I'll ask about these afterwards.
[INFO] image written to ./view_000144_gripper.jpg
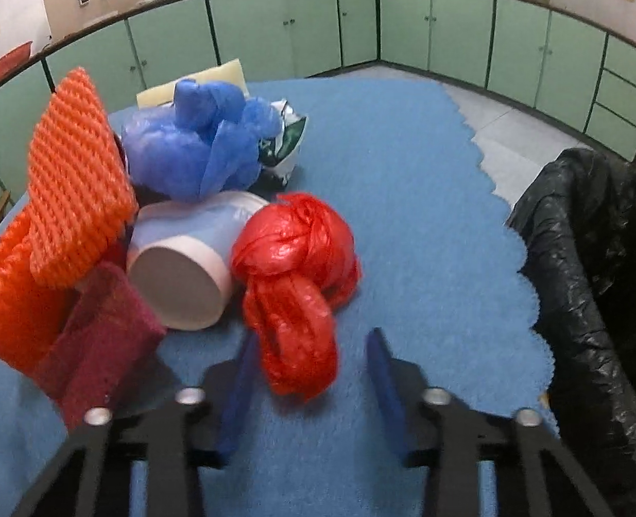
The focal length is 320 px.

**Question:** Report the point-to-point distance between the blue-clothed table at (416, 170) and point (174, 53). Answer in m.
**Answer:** 1.590

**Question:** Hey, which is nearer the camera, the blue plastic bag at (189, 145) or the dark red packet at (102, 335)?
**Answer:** dark red packet

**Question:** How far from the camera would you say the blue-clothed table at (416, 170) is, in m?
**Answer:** 0.227

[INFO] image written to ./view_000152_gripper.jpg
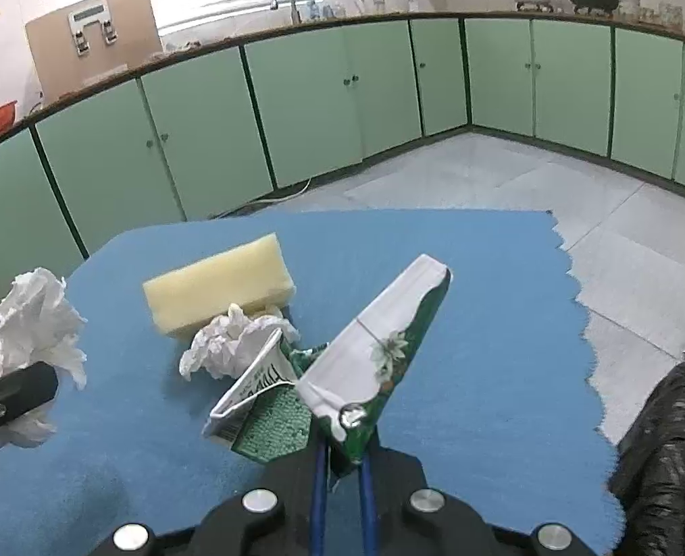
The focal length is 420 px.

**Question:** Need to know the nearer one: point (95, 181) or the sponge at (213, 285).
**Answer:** sponge at (213, 285)

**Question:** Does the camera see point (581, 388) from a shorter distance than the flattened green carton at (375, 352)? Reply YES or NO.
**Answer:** NO

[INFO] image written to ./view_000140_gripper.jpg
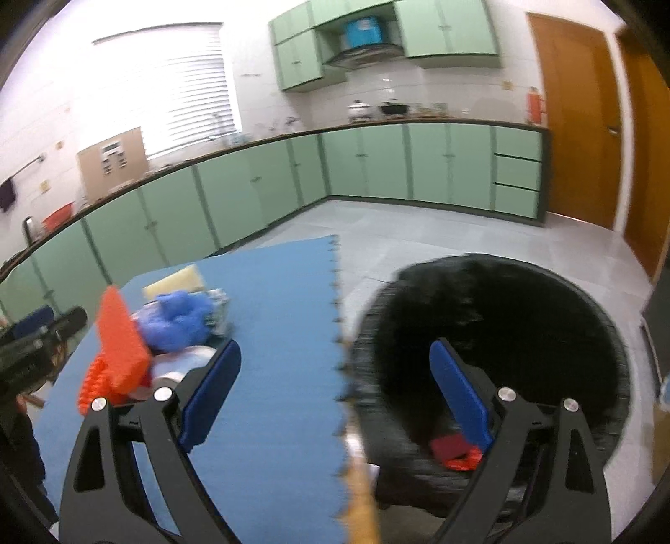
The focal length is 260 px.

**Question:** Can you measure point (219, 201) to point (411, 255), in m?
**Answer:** 1.386

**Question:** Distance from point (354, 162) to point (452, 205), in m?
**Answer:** 0.985

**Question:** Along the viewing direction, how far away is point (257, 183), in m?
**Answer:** 1.918

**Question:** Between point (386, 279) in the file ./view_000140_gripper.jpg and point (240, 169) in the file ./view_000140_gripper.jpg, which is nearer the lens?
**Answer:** point (386, 279) in the file ./view_000140_gripper.jpg

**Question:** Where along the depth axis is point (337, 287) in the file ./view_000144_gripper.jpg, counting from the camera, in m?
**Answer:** 0.145

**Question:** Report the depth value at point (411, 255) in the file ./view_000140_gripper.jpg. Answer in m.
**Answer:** 1.440

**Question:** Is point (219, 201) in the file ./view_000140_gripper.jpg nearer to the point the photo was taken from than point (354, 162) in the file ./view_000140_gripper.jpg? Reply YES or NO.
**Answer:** YES

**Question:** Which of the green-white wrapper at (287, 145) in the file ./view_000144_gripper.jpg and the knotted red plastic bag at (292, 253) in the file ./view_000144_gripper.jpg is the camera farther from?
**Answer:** green-white wrapper

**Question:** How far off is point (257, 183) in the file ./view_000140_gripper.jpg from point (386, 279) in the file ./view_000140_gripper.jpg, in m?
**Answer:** 1.333

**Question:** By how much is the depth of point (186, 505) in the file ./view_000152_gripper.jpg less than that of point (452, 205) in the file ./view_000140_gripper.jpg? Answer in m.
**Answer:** 1.713

